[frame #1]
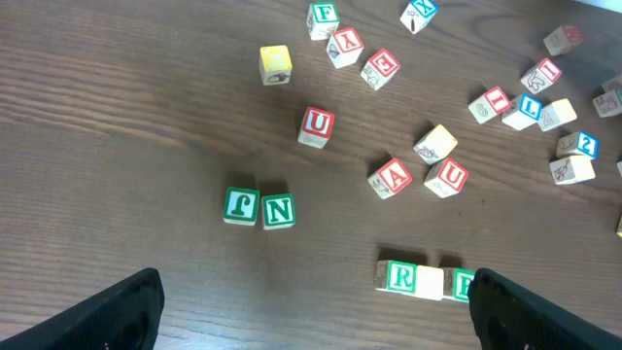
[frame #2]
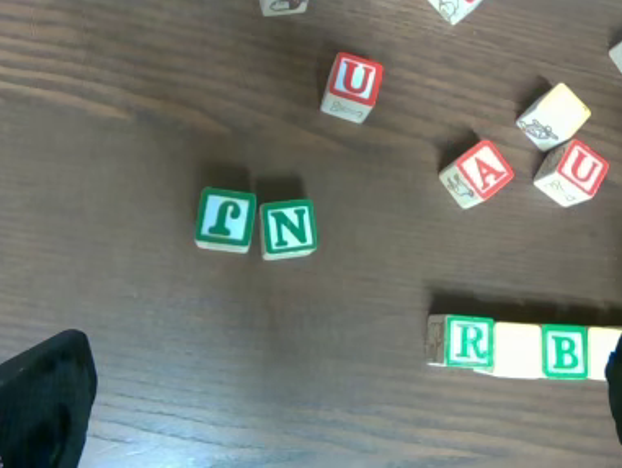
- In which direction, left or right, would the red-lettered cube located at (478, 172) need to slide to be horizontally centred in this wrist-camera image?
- Left.
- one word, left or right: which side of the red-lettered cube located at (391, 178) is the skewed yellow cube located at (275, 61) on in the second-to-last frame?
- Left.
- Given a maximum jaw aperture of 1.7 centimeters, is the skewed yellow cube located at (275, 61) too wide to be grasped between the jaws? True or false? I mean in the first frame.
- True.
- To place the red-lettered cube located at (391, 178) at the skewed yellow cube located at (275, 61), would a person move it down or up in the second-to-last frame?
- Up.
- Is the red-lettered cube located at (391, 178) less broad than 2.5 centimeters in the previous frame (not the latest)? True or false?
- False.
